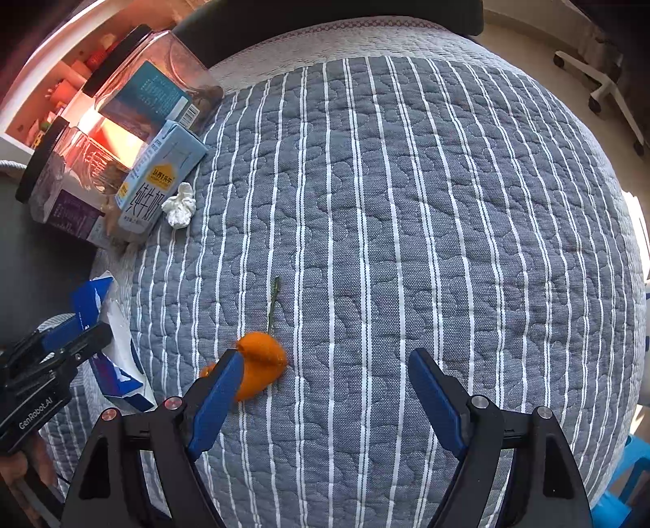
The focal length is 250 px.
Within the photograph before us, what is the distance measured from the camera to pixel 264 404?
0.496 feet

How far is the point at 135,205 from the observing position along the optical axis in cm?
16.9

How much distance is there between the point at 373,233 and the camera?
15.8 centimetres

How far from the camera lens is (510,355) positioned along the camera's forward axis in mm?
123

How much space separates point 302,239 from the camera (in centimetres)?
16.9

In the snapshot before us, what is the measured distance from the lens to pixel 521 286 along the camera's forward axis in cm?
12.6

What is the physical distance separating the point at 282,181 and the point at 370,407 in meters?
0.170

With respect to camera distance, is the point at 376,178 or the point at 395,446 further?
the point at 376,178

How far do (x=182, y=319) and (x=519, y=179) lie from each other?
286 mm

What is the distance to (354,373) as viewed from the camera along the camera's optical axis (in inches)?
5.65

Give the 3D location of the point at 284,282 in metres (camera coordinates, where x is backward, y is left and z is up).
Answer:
(-0.164, 0.028, 0.001)

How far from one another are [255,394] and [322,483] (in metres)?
0.079

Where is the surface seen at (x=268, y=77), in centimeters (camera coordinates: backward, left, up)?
(-20.5, 6.5, 23.2)

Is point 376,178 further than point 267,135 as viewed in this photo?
No

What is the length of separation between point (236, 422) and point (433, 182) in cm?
21.8

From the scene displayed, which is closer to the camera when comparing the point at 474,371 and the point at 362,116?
the point at 474,371

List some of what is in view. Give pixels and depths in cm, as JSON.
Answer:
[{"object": "thin green stem", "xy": [273, 303], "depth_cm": 16.3}, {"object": "orange peel", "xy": [260, 365], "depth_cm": 14.6}, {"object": "grey striped quilt", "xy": [406, 202], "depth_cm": 15.5}]

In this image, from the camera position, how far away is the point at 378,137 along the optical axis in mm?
168
